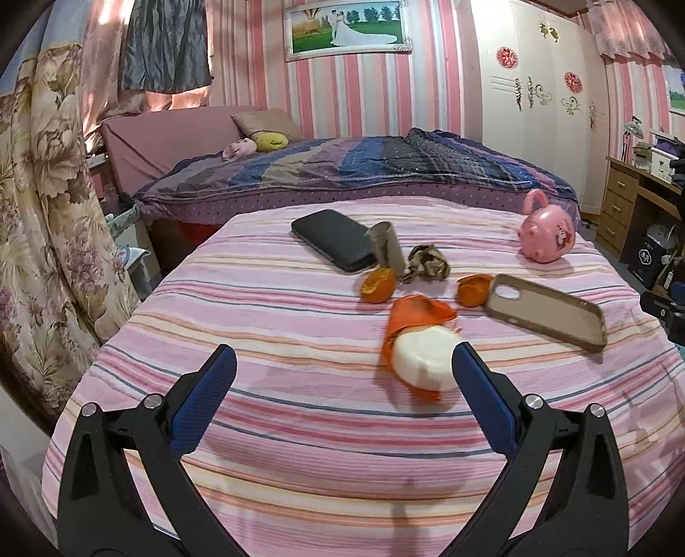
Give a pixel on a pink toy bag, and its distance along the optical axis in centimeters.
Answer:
(546, 234), 27.2 centimeters

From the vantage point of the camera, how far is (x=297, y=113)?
2.512 m

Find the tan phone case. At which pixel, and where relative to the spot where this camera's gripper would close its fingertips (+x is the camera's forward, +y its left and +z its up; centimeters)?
[552,311], offset (8.5, -22.5, -0.7)

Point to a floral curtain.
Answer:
[46, 223]

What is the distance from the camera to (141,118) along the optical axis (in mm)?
1087

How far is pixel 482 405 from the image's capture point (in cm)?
7.5

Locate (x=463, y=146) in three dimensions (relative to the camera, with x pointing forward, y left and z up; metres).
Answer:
(1.490, -0.811, 0.839)

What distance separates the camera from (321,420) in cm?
15.7

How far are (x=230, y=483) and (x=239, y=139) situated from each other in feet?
8.532

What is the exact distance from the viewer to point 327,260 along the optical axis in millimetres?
339

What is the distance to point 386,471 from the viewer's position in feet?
0.396

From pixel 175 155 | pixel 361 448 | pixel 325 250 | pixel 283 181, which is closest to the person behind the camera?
pixel 361 448

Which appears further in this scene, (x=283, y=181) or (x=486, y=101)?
(x=486, y=101)

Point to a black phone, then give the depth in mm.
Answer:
(333,240), 352 mm

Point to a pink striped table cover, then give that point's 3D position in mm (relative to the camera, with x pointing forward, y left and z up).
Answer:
[299, 326], at (240, 40, -50)

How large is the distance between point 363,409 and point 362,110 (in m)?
2.871

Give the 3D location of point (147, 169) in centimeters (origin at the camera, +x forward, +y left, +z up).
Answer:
(119.2, 117.9, 62.2)

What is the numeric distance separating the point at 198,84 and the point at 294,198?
5.234 feet

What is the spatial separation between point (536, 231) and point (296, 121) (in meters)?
2.898

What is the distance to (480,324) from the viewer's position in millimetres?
221

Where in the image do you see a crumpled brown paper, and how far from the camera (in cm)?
[428,262], 27.1 cm

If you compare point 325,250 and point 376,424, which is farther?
point 325,250

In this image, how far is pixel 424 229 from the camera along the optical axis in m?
0.384
